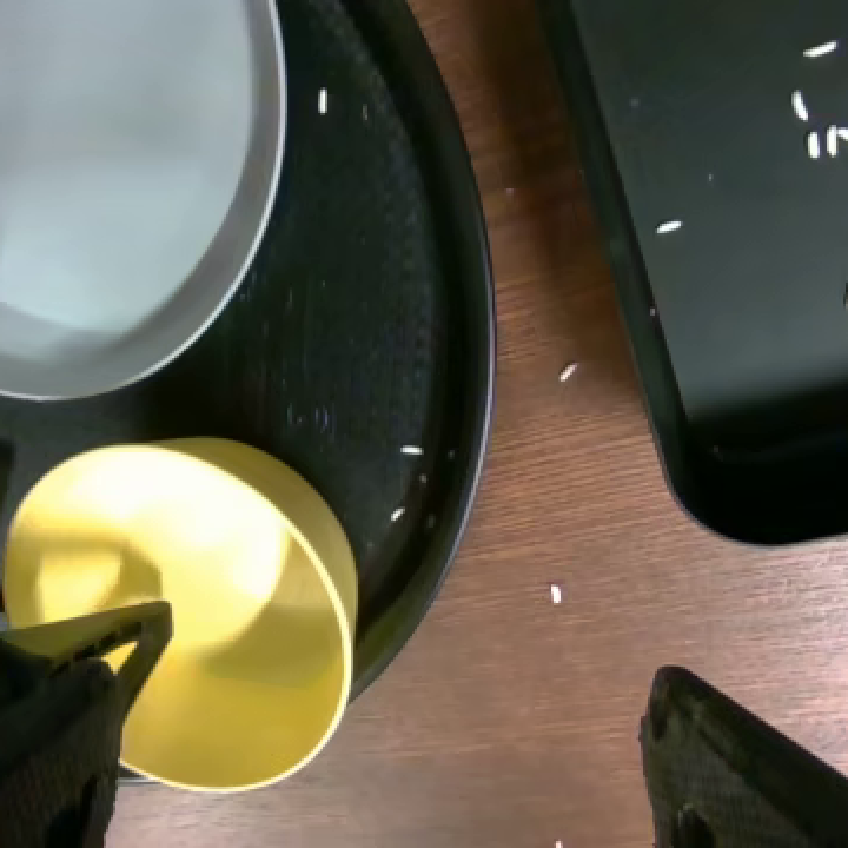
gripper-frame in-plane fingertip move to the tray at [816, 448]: right by 123 mm / down by 24 mm
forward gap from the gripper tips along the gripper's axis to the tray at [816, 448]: 121 mm
